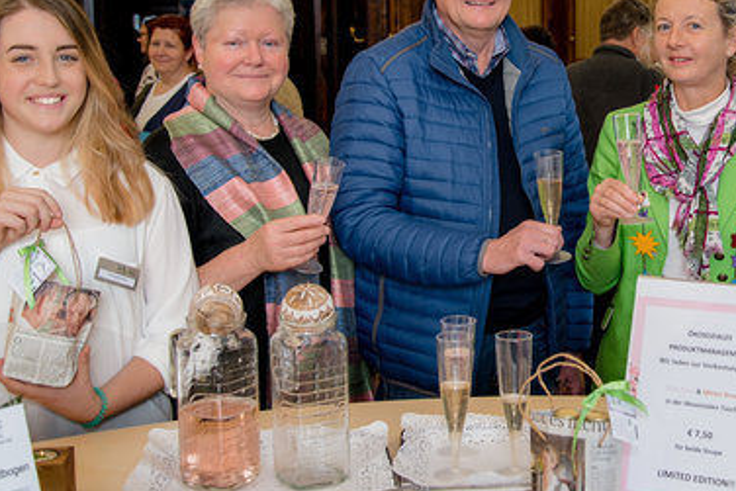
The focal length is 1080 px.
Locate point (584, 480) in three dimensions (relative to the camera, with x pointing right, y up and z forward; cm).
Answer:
(31, -34, 154)

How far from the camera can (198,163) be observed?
7.95 ft

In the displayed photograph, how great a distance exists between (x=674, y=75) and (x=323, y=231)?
2.79ft

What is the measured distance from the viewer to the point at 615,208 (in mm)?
2108

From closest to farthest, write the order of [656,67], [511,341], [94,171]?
[511,341]
[94,171]
[656,67]

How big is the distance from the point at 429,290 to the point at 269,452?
0.69m

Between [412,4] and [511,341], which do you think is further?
[412,4]

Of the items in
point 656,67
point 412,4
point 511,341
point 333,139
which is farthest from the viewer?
point 412,4

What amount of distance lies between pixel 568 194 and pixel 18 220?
1.35 metres

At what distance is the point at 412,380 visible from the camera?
251cm

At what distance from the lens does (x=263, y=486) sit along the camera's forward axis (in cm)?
174

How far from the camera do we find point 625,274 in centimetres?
239

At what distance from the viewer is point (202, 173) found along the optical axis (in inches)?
95.2

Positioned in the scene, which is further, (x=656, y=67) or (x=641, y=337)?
(x=656, y=67)

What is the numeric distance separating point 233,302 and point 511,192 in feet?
3.21

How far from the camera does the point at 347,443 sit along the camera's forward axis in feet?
5.78

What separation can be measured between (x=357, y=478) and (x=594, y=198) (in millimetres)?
798

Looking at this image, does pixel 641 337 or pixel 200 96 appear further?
pixel 200 96

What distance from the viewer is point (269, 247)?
2.20m

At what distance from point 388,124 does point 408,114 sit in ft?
0.16

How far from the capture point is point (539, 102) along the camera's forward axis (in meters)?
2.59

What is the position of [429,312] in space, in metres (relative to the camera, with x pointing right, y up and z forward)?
(0.14, -0.15, 2.45)

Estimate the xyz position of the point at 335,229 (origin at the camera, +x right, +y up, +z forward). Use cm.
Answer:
(-7, 4, 253)
